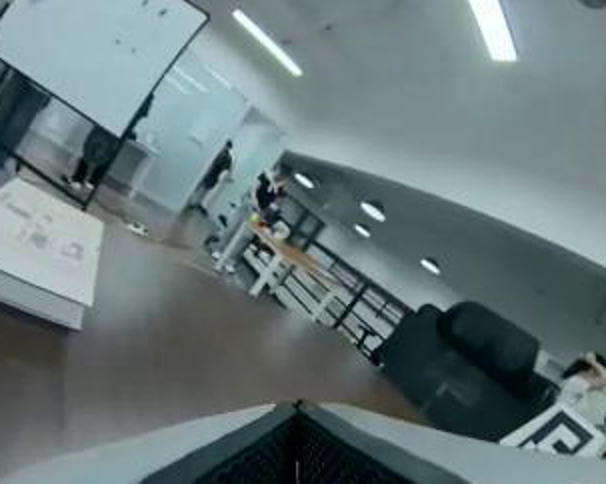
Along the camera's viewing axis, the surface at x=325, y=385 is 58 centimetres out.
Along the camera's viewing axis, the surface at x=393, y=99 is 401 centimetres out.
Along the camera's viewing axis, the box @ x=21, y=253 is 25 centimetres out.
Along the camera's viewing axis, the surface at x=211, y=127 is 471 centimetres out.
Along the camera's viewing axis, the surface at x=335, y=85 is 492 centimetres out.
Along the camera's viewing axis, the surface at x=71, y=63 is 133 centimetres out.
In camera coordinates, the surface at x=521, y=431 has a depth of 19 centimetres.
